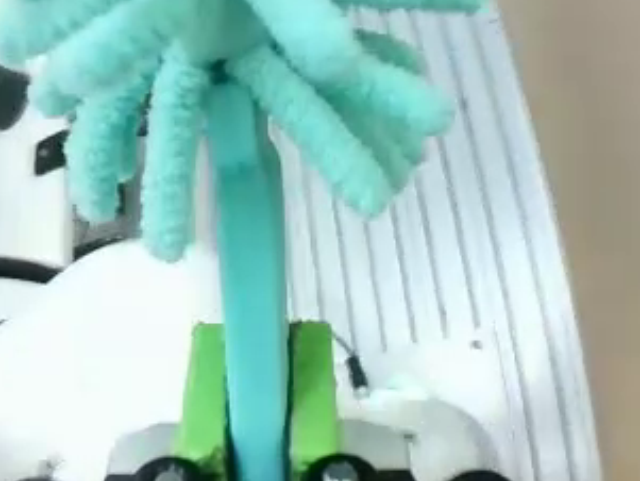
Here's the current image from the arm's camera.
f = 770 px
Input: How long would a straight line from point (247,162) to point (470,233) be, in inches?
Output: 23.2 inches
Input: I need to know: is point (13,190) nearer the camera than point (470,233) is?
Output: No
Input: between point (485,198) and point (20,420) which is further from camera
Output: Point (485,198)
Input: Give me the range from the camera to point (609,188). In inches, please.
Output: 19.3 inches
